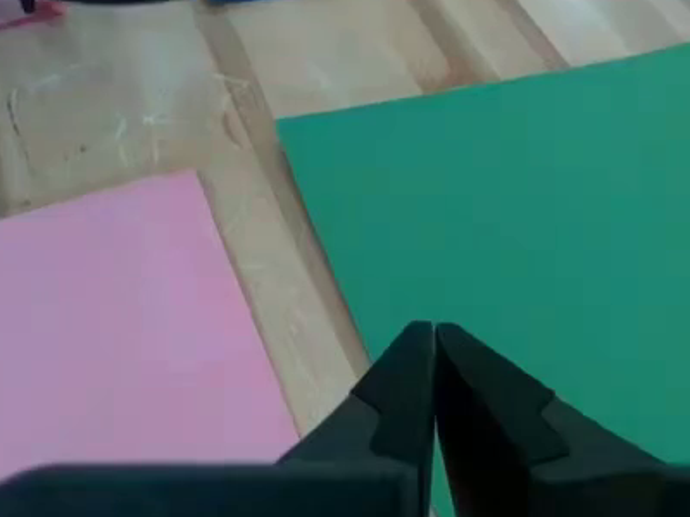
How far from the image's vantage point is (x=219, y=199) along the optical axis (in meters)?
0.233

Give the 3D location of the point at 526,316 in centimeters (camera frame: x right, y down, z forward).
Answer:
(7.2, 2.3, 21.8)

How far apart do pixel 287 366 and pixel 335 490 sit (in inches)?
6.63

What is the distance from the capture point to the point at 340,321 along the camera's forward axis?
211 mm

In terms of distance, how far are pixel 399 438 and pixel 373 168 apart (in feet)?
0.637

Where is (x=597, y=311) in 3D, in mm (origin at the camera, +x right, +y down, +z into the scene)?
(103, 21, 222)

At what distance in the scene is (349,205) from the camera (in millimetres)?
236

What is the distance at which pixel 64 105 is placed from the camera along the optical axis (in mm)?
249

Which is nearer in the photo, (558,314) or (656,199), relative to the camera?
(558,314)

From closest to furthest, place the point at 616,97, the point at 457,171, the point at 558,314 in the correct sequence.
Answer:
the point at 558,314, the point at 457,171, the point at 616,97

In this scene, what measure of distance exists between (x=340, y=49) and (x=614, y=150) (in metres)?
0.144

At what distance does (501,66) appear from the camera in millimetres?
287

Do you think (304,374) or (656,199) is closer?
(304,374)

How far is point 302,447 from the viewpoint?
6.3 cm

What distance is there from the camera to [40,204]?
22.5 centimetres

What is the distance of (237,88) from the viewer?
263 mm

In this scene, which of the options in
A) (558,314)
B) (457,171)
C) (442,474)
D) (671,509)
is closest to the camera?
(671,509)

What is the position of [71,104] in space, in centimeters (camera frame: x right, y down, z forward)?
(-11.6, -6.6, 25.0)

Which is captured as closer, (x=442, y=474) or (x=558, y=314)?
(x=442, y=474)

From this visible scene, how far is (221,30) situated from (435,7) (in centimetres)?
11.5

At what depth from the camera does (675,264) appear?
9.31 inches

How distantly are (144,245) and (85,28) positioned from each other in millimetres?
125

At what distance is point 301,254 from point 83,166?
95 mm
